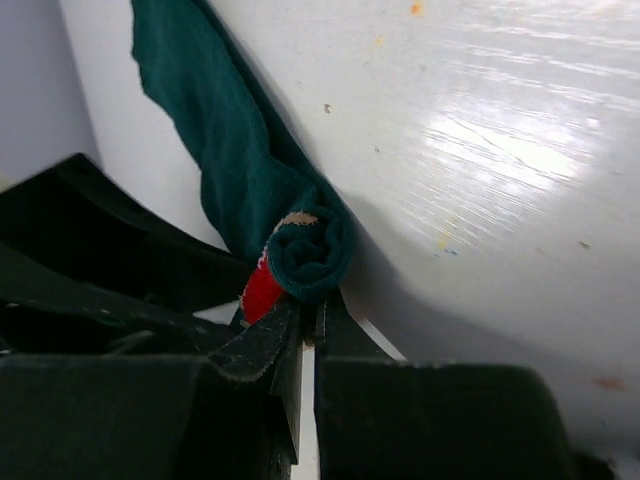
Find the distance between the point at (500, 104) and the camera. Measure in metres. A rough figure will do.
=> Close to 0.08 m.
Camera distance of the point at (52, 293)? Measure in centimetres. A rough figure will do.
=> Roughly 15 cm.
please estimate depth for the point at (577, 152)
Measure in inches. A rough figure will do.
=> 3 in, roughly.
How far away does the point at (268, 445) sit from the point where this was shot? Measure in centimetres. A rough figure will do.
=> I'd estimate 6 cm.
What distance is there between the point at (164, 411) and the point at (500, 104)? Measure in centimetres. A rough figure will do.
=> It comes to 8 cm.
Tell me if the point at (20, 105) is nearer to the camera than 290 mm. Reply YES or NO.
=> NO
